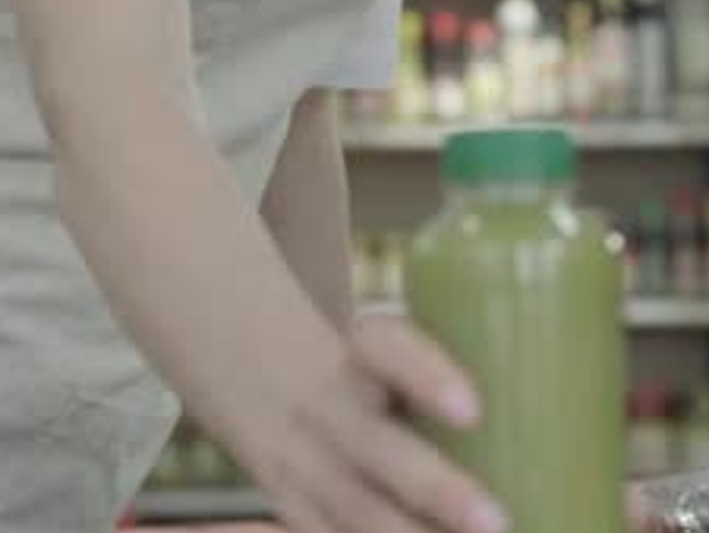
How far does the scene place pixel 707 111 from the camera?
17.8 ft

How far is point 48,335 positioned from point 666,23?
3859mm

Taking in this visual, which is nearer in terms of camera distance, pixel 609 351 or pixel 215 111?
pixel 609 351

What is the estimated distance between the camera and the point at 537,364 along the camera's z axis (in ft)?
3.06

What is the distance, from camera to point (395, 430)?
91 centimetres

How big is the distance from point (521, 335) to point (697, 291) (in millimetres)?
4522

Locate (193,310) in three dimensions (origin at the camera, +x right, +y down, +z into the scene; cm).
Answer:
(-6, 2, 99)

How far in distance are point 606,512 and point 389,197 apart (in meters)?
4.85

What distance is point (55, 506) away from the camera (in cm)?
184

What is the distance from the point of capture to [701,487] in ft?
6.30

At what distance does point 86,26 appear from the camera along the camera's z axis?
109 cm

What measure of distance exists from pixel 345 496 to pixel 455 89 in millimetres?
4530

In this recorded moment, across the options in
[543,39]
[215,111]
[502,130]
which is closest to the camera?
[502,130]

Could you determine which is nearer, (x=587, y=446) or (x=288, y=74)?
(x=587, y=446)

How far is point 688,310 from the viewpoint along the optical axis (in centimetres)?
539

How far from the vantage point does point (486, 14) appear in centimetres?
574

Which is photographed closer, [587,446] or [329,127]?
[587,446]

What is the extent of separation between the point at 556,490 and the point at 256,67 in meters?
0.92

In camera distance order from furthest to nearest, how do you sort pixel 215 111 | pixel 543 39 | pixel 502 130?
pixel 543 39
pixel 215 111
pixel 502 130

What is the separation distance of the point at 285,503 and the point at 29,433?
0.88 m

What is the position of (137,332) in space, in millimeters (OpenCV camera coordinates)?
(-80, 25, 1020)

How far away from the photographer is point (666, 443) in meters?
5.45

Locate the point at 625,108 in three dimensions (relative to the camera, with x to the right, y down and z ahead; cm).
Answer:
(54, -31, 545)
